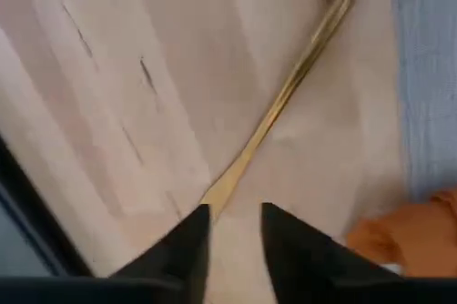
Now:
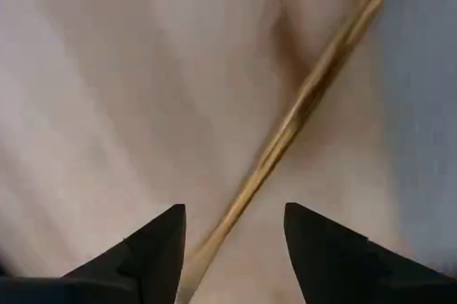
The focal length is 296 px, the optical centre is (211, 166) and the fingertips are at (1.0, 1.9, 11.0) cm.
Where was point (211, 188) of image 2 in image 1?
[244, 109]
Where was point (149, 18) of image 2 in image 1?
out of view
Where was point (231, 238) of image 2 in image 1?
[259, 154]
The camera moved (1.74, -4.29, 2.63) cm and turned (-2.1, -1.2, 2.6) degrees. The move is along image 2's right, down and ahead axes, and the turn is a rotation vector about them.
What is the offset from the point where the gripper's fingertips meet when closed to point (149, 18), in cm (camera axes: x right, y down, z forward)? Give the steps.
Match in image 1: out of view, so can't triangulate
Depth ≈ 10.1 cm
Right of the camera = (x - centre x) × depth / focal length = (149 - 211) × 10.1 / 296 = -2.1 cm
Down from the camera = (y - centre y) × depth / focal length = (18 - 166) × 10.1 / 296 = -5.0 cm
Offset = (right, down, depth) - fingertips = (-2.1, -5.0, 10.1) - (1.0, 1.9, 11.0) = (-3.1, -6.9, -0.9) cm
Would the fingertips close on that exact spot? no
